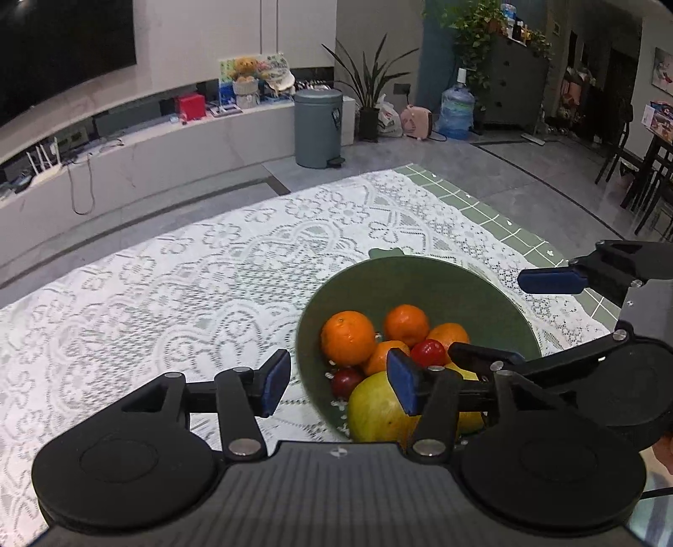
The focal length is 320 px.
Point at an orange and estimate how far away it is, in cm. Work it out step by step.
Location: (347, 335)
Endpoints: (321, 345), (374, 331)
Size in the image = sqrt((374 - 321)**2 + (345 - 331)**2) = 55 px
Actual size ~ 4.6 cm
Depth = focal length * actual size / size in the image = 320 * 4.6 / 55 = 26.8 cm
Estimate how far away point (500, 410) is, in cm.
7.0
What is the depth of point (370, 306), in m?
0.307
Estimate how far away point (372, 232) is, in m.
0.464
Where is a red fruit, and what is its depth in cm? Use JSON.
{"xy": [347, 378], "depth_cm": 26.1}
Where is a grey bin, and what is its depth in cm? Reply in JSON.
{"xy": [319, 109], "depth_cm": 137.9}
